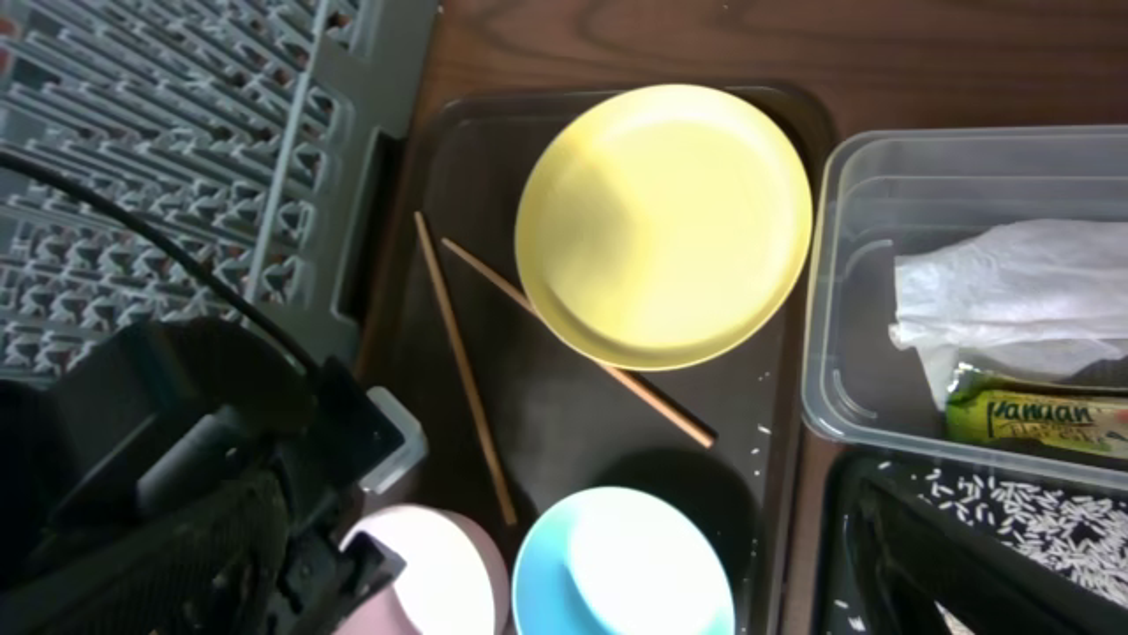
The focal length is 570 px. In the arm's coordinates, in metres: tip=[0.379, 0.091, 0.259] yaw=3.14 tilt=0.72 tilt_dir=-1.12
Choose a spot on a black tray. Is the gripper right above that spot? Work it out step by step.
Black tray: at (582, 434)
Going straight down, the gripper lands at: (722, 463)
Error right in the image ≈ -0.086 m
Error up in the image ≈ 0.016 m
Image right, in the arm's axes = (cos(yaw), sin(yaw)) = (cos(3.14), sin(3.14)) = (-1.000, 0.002)
Image up, in the arm's axes = (-sin(yaw), cos(yaw)) = (-0.002, -1.000)
Move = error right × image right + error up × image up = -0.086 × (-1.000, 0.002) + 0.016 × (-0.002, -1.000) = (0.086, -0.016) m
New position = tip + move = (0.379, 0.091) + (0.086, -0.016) = (0.465, 0.075) m
Distance to move = √(0.086² + (-0.016)²) = 0.087 m
Lined up (within 0.02 m)? 0.087 ≥ 0.02, so no
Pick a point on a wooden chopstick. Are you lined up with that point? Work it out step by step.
Wooden chopstick: at (702, 434)
Going straight down, the gripper lands at: (722, 463)
Error right in the image ≈ -0.011 m
Error up in the image ≈ 0.016 m
Image right, in the arm's axes = (cos(yaw), sin(yaw)) = (cos(3.14), sin(3.14)) = (-1.000, 0.002)
Image up, in the arm's axes = (-sin(yaw), cos(yaw)) = (-0.002, -1.000)
Move = error right × image right + error up × image up = -0.011 × (-1.000, 0.002) + 0.016 × (-0.002, -1.000) = (0.011, -0.016) m
New position = tip + move = (0.379, 0.091) + (0.011, -0.016) = (0.390, 0.075) m
Distance to move = √(0.011² + (-0.016)²) = 0.019 m
Lined up (within 0.02 m)? 0.019 < 0.02, so yes
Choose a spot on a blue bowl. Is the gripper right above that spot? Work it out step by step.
Blue bowl: at (617, 572)
Going straight down, the gripper lands at: (722, 463)
Error right in the image ≈ -0.064 m
Error up in the image ≈ -0.065 m
Image right, in the arm's axes = (cos(yaw), sin(yaw)) = (cos(3.14), sin(3.14)) = (-1.000, 0.002)
Image up, in the arm's axes = (-sin(yaw), cos(yaw)) = (-0.002, -1.000)
Move = error right × image right + error up × image up = -0.064 × (-1.000, 0.002) + (-0.065) × (-0.002, -1.000) = (0.064, 0.065) m
New position = tip + move = (0.379, 0.091) + (0.064, 0.065) = (0.443, 0.156) m
Distance to move = √(0.064² + 0.065²) = 0.091 m
Lined up (within 0.02 m)? 0.091 ≥ 0.02, so no
